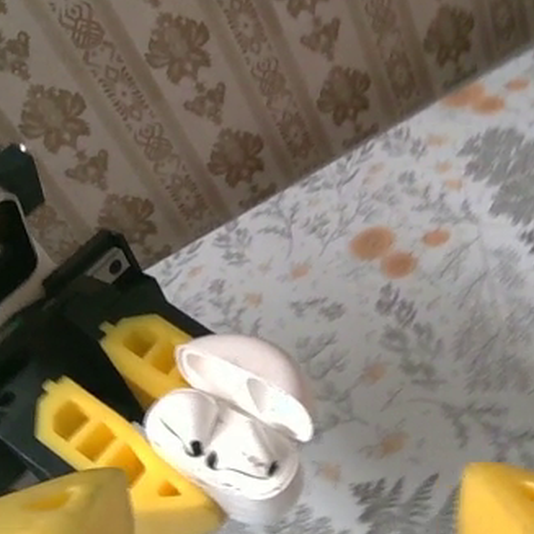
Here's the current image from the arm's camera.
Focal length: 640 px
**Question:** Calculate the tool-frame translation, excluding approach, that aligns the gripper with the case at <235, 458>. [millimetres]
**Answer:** Left by 14 millimetres and down by 49 millimetres.

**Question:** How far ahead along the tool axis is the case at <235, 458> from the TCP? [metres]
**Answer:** Around 0.061 metres.

